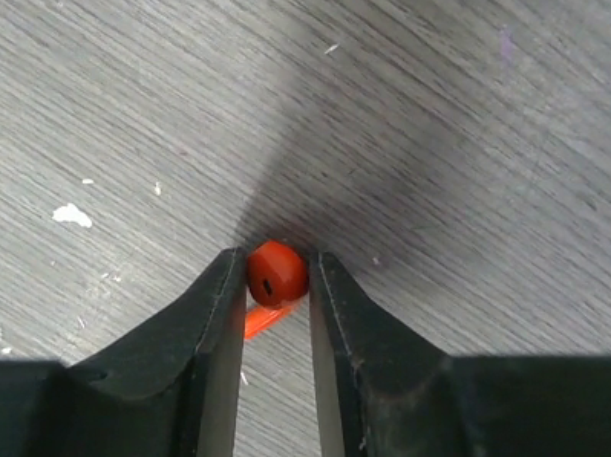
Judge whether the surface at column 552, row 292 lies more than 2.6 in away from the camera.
Yes
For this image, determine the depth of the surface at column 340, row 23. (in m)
0.118 m.
